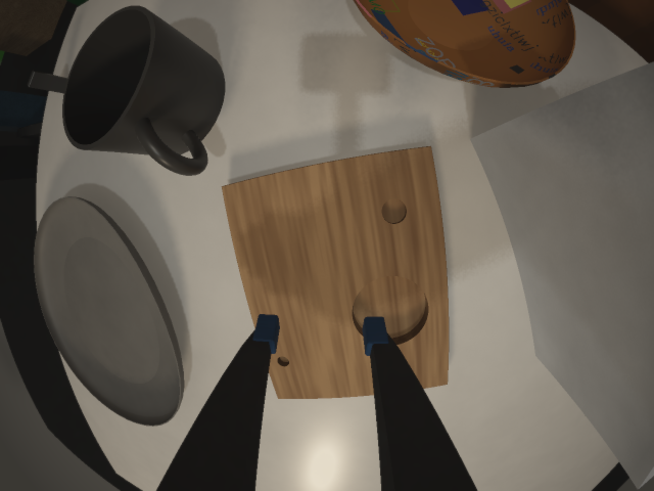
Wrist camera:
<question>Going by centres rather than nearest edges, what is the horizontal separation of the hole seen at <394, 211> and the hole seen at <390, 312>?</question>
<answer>About 0.065m</answer>
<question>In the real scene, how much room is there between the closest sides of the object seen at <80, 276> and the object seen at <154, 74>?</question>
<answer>About 0.060m</answer>
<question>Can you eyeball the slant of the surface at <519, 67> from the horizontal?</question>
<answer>About 41 degrees</answer>
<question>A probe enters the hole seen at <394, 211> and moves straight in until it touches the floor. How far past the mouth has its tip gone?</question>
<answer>About 0.005m</answer>
